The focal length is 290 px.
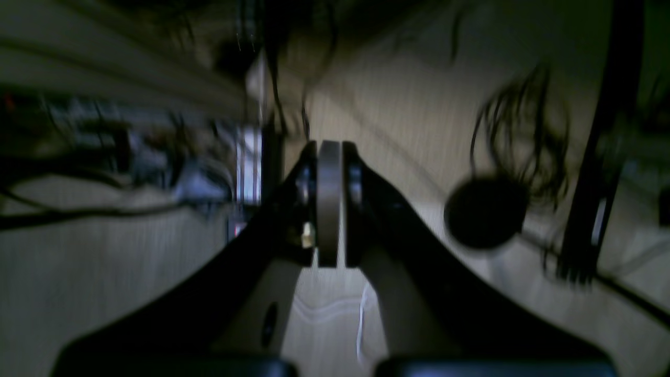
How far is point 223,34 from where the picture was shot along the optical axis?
2.072ft

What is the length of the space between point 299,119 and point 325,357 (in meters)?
0.649

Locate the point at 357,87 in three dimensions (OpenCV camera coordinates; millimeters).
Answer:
(51, -238, 672)

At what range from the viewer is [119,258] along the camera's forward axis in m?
0.710

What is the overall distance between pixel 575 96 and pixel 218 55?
870 millimetres

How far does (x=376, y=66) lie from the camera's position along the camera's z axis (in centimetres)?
66.7

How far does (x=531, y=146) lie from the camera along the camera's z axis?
28.75 inches

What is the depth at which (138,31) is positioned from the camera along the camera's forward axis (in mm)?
209

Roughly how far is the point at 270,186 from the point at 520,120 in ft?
2.088

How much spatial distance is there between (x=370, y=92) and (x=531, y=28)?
16.13 inches

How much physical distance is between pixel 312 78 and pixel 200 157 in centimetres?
32.1

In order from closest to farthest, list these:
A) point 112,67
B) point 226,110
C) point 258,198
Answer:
point 112,67, point 226,110, point 258,198

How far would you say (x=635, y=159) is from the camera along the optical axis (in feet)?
2.434

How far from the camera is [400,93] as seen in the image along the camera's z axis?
68.2 cm

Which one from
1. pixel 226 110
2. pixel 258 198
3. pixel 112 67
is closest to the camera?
pixel 112 67

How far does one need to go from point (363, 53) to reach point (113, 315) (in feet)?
2.979

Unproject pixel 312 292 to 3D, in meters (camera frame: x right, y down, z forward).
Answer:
(-0.060, 0.275, 0.759)

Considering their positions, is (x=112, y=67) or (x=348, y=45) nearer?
(x=112, y=67)

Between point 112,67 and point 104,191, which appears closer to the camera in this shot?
point 112,67

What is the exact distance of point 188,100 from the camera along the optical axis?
0.291 m

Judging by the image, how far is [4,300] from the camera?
27.91 inches

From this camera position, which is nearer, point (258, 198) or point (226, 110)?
point (226, 110)

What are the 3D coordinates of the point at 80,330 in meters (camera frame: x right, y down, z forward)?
(-0.667, 0.371, 0.739)
